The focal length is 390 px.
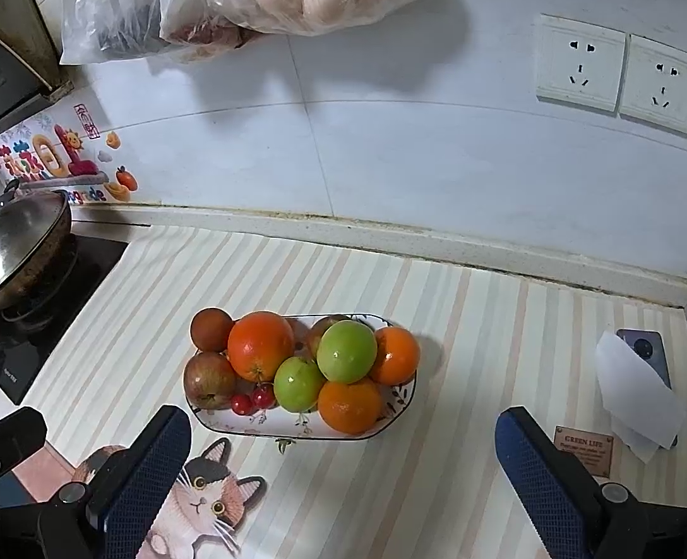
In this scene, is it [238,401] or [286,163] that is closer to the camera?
[238,401]

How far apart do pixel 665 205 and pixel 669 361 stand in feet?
0.640

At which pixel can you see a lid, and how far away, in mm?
(7, 257), 498 mm

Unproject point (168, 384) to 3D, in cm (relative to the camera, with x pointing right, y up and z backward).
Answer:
(-23.5, -13.9, -47.3)

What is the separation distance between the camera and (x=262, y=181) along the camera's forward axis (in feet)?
1.848

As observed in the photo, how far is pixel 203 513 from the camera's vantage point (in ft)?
1.148

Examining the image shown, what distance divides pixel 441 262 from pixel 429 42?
301 mm

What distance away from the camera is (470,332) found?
45.1cm

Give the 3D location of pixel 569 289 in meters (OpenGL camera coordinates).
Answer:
(0.305, -0.010, -0.464)

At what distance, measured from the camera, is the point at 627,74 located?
0.255 meters

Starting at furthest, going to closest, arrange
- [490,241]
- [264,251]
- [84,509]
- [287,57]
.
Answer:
[264,251] → [490,241] → [287,57] → [84,509]

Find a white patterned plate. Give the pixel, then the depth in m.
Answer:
(231, 423), 0.405 m

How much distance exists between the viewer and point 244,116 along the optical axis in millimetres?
477

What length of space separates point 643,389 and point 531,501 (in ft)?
1.213

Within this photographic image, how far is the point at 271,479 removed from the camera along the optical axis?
37.1 cm

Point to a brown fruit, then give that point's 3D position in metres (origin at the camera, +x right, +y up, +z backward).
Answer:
(212, 328), at (-0.152, -0.056, -0.434)

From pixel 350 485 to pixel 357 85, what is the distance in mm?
423

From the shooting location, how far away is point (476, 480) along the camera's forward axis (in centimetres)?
33.5

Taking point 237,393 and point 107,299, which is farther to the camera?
point 107,299

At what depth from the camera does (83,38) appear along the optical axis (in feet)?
0.913
